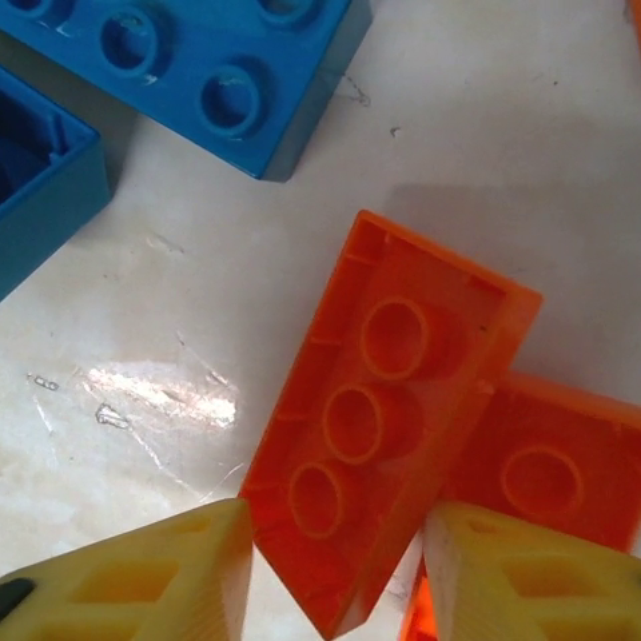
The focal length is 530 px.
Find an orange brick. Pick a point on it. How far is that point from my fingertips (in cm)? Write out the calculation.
Where the fingertips would meet: at (340, 524), depth ~ 9.3 cm
Orange brick: at (377, 401), depth ~ 7.7 cm
Forward = object depth - fingertip depth = 7.7 - 9.3 = -1.6 cm
Right of the fingertips ~ 0.5 cm
Down from the fingertips ~ -2.4 cm
Total distance = sqrt(forward**2 + right**2 + down**2) = sqrt((-1.6)**2 + 0.5**2 + (-2.4)**2) = 2.9 cm
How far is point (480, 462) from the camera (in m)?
0.089
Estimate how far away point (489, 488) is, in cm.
8.9
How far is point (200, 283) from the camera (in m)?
0.101
